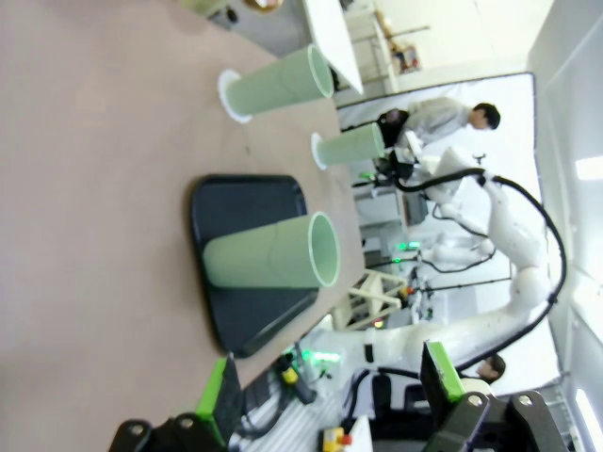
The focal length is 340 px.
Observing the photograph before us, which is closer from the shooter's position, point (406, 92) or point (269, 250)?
point (269, 250)

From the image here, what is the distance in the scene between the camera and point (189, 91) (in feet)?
1.462

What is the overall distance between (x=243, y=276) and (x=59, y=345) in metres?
0.226

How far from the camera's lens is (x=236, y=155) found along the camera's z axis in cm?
53.7

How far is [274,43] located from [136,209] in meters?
2.408

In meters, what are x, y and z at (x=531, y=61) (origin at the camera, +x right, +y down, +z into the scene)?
(2.955, -2.201, 3.327)

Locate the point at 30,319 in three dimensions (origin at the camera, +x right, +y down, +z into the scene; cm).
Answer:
(-23.1, 7.4, 21.8)

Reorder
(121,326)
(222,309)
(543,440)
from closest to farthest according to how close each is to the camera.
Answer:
(543,440)
(121,326)
(222,309)

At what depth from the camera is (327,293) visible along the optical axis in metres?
0.794

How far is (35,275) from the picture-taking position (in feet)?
0.755

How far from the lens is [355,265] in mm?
1021

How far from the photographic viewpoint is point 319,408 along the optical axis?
99.3 cm

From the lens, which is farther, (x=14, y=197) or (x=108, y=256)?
(x=108, y=256)

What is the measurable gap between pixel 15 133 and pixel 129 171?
0.142m

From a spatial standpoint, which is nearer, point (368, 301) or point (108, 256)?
point (108, 256)

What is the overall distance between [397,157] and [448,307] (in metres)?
2.025

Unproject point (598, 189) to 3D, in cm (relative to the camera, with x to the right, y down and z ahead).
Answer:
(305.3, -43.8, 256.4)

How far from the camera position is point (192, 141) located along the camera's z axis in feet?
1.463

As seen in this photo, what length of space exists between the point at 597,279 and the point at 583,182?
3.546ft

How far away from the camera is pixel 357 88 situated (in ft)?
4.727

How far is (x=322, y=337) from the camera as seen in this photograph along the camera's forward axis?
1021mm

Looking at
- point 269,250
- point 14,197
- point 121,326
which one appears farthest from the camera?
point 269,250

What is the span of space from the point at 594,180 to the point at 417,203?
235.3cm
